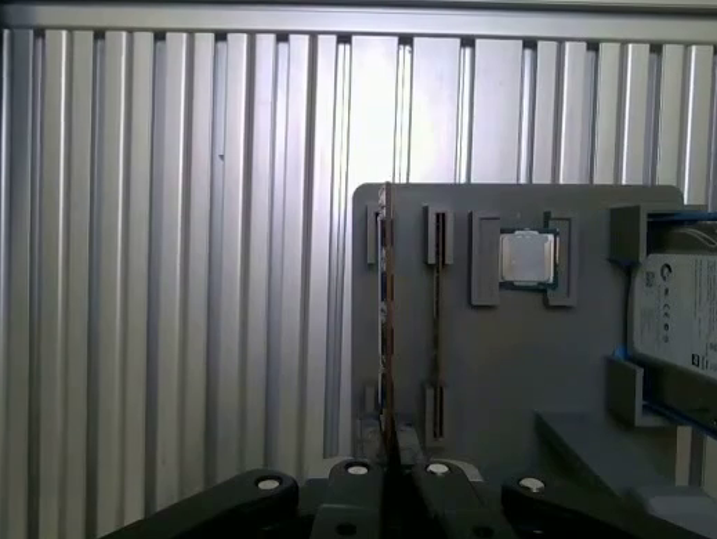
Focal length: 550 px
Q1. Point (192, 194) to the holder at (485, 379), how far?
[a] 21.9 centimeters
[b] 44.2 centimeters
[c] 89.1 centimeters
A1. a

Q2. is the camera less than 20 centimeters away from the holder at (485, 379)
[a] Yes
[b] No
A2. b

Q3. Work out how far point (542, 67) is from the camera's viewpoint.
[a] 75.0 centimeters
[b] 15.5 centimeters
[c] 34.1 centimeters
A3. c

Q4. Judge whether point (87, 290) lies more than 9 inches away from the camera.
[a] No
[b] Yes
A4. b

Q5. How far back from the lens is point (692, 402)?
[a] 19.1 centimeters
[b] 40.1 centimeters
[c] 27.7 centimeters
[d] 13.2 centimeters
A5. c

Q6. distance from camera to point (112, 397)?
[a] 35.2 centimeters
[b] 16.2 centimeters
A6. a

